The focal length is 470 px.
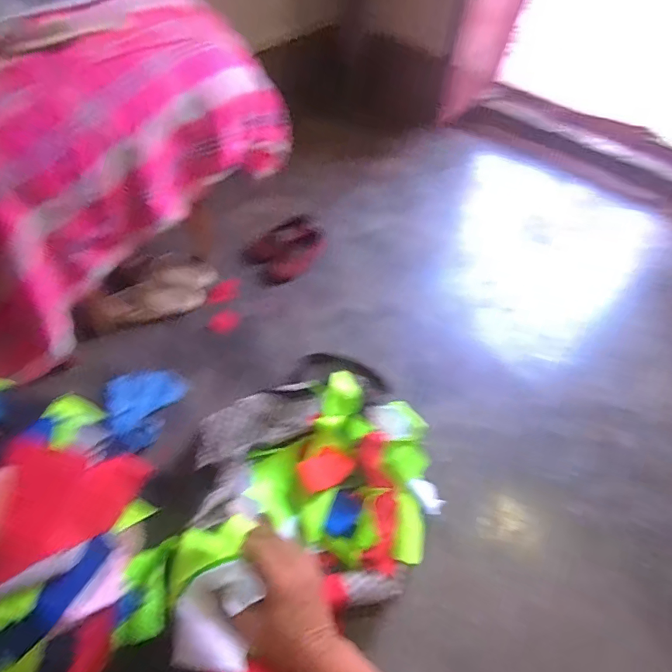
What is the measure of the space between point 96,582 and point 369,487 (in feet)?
1.771

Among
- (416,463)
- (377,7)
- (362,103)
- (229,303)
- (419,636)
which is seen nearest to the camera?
(419,636)

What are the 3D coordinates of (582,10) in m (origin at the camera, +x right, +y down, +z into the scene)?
(0.911, -1.205, 1.730)

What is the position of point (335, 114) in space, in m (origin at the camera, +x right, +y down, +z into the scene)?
(-0.001, -0.821, 1.737)

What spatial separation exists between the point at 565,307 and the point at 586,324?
0.073 metres

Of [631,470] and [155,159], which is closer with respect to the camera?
[155,159]

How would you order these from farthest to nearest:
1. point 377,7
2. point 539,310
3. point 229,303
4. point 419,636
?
point 377,7
point 539,310
point 229,303
point 419,636

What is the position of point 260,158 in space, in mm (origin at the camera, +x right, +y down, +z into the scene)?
(-179, -424, 1116)

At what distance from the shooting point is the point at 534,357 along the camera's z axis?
49.48 inches

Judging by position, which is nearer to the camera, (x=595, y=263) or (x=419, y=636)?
(x=419, y=636)

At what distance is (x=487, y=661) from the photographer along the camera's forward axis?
0.781m

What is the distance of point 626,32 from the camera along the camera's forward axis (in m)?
1.744

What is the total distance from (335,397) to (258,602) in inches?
23.95

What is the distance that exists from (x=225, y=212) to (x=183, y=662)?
1.258m

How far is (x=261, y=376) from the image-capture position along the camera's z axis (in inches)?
44.38

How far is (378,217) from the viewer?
152.2 cm

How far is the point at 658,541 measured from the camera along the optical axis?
0.917 metres

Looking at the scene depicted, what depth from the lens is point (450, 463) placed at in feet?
3.252

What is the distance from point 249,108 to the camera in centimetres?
93.7

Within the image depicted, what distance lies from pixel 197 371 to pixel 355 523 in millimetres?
500

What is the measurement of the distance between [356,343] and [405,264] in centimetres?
29.0

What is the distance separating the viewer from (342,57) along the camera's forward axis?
64.97 inches

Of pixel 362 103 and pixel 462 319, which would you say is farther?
pixel 362 103
